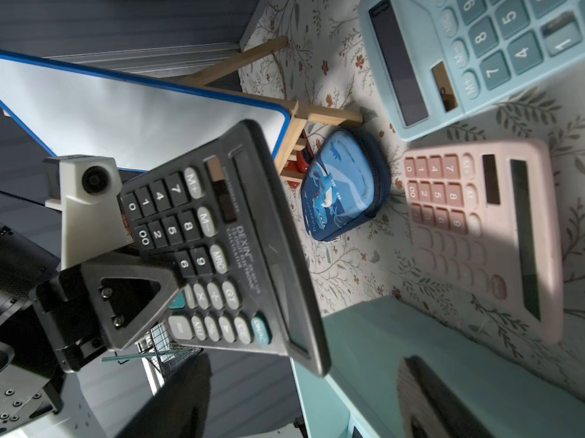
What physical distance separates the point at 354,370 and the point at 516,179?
196 mm

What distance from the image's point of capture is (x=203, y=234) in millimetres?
162

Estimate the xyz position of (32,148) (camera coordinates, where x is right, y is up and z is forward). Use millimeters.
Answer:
(-519, 132, 603)

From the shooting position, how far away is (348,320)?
33.6cm

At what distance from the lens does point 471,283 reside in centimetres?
23.8

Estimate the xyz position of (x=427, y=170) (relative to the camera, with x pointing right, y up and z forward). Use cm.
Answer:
(12.0, 4.0, 24.9)

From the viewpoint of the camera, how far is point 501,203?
0.623 ft

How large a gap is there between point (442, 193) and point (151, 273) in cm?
23.0

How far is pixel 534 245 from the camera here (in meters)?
0.170

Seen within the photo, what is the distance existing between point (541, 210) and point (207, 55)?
2.336ft

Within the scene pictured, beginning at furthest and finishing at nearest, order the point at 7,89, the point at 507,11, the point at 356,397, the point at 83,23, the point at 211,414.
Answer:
the point at 211,414 > the point at 83,23 > the point at 7,89 > the point at 356,397 > the point at 507,11

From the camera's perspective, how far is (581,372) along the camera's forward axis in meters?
0.202

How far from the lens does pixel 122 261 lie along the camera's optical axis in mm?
208

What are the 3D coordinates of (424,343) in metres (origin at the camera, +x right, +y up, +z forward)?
(0.132, -0.115, 0.287)

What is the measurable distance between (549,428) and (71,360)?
33.6cm

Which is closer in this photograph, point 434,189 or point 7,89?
point 434,189

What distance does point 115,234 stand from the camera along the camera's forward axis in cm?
23.6

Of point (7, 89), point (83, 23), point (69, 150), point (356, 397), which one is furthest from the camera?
point (83, 23)

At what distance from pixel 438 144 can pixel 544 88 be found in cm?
8.9

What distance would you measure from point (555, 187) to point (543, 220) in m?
0.044

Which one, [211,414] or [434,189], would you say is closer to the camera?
[434,189]

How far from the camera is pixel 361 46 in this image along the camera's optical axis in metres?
0.305

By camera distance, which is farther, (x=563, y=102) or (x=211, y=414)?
(x=211, y=414)
